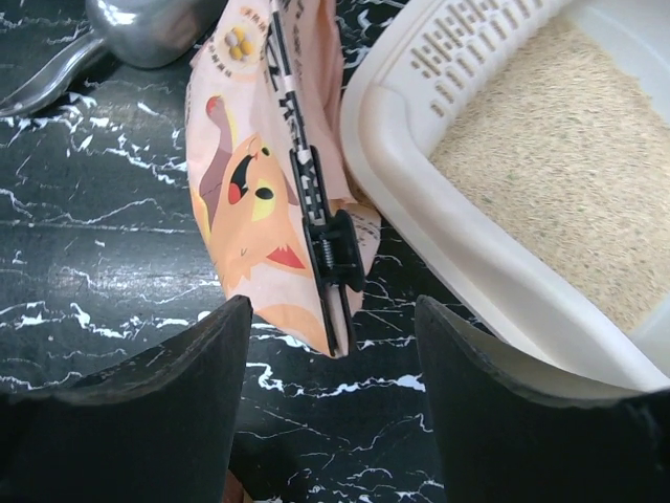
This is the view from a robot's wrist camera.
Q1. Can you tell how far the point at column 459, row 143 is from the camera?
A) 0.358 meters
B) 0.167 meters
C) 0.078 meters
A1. A

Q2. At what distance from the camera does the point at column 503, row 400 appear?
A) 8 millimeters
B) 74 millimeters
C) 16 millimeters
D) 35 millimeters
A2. B

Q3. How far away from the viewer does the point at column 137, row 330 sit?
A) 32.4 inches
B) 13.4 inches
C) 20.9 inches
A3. B

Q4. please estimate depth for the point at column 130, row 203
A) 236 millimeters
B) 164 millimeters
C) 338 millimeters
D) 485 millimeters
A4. C

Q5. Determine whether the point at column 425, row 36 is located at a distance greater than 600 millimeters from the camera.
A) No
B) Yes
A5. A

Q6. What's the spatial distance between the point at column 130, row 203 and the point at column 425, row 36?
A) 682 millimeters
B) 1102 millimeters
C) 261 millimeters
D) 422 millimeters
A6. C

